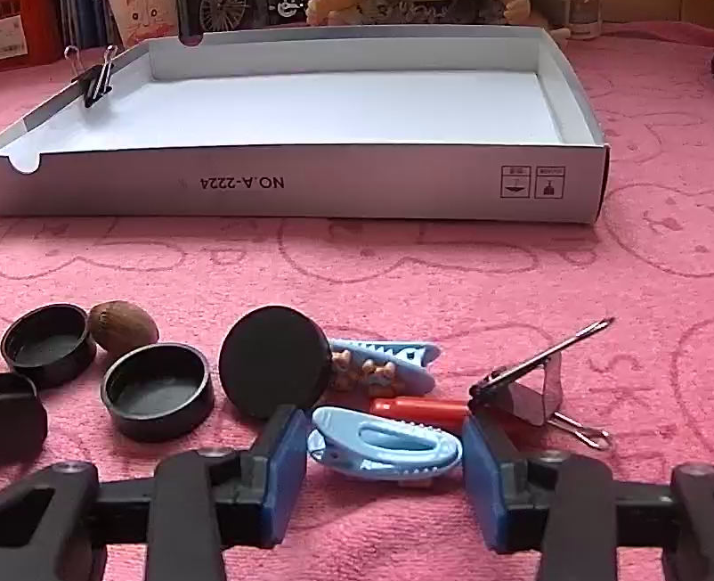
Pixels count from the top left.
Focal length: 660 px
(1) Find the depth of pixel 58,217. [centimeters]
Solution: The camera is 30.3 centimeters from pixel 58,217.
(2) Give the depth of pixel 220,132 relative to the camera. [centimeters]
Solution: About 37.7 centimeters from the camera.
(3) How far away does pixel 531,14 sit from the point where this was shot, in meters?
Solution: Its depth is about 0.493 meters.
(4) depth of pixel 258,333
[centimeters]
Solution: I'd say 19.3 centimeters.
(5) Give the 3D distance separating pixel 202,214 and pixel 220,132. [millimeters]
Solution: 106 millimeters or so.
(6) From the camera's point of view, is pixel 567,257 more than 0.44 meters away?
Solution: No
